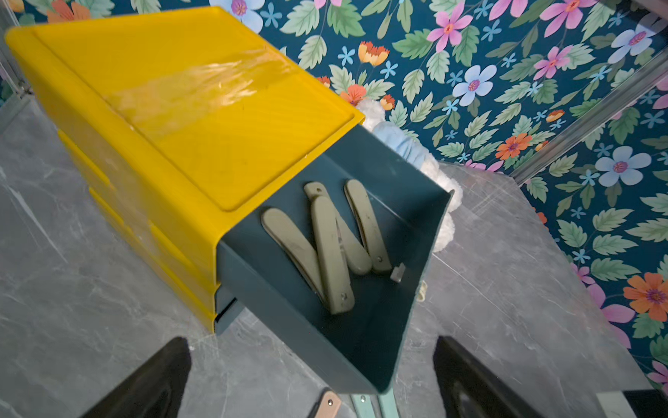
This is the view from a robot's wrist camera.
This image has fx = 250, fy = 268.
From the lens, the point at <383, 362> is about 0.15 meters away.
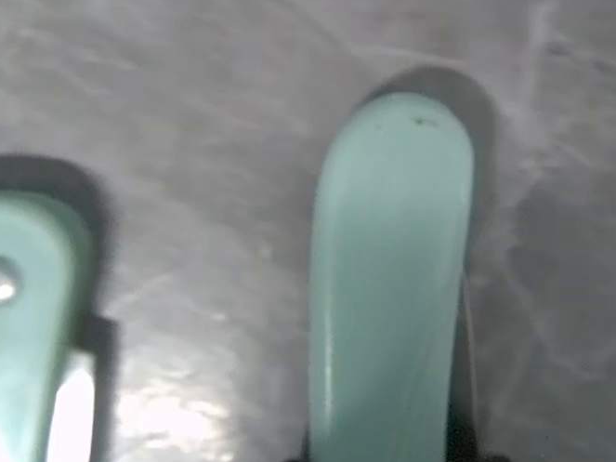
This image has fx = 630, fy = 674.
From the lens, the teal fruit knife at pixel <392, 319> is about 0.08 meters away.
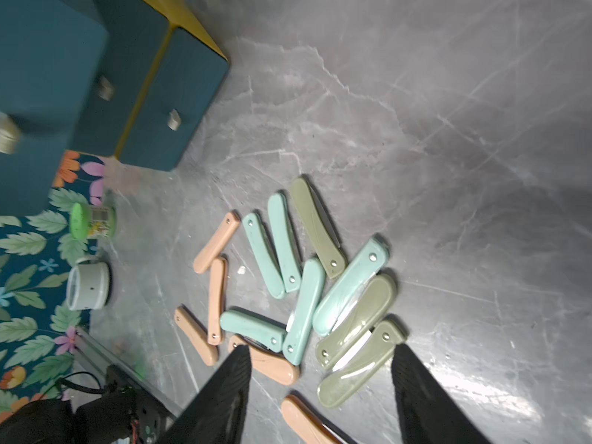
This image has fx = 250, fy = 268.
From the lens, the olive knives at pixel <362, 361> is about 0.21 meters away.
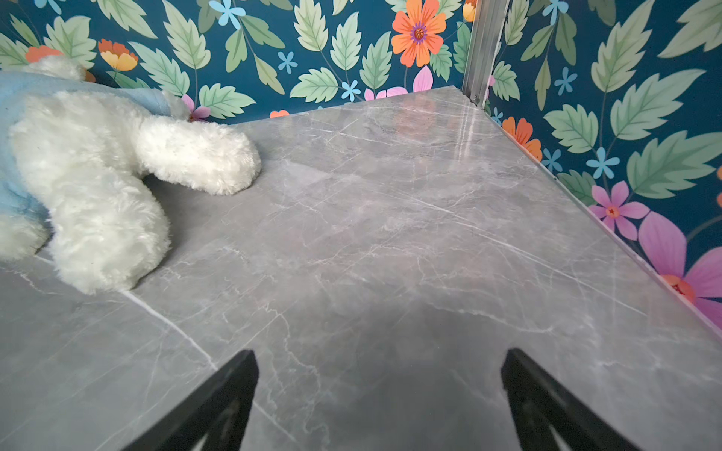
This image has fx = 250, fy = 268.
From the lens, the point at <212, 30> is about 0.32 meters away.
